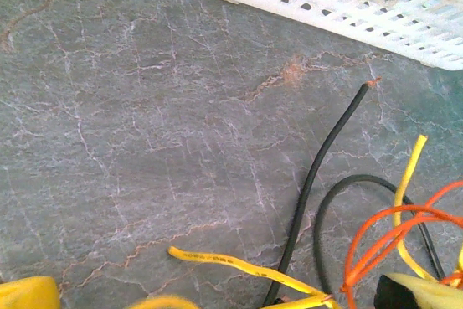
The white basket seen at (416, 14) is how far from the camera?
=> 14.9 cm.
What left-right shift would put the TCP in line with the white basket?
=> Right: 9.3 cm.
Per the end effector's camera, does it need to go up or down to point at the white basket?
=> Up.
